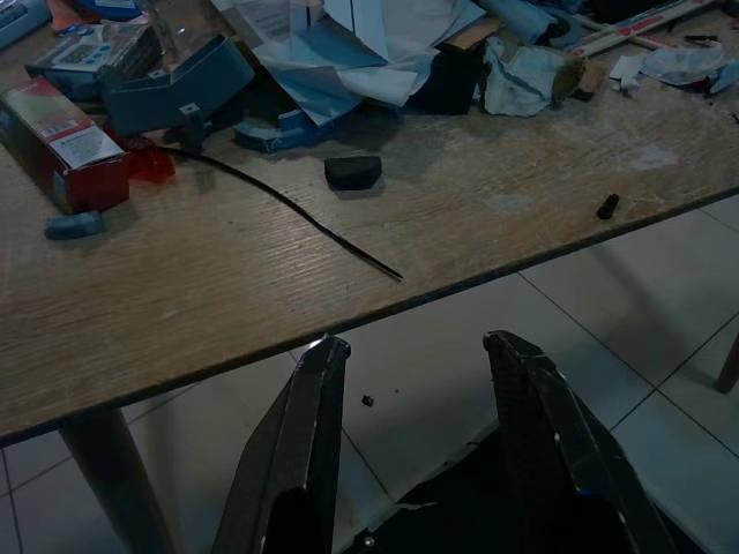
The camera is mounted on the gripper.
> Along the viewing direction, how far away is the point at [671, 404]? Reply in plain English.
Close to 97.0 cm.
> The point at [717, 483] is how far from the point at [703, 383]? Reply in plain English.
Looks like 21.5 cm.
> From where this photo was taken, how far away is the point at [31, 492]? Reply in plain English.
Looks like 86.0 cm.
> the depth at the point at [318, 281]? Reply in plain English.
About 23.8 cm.
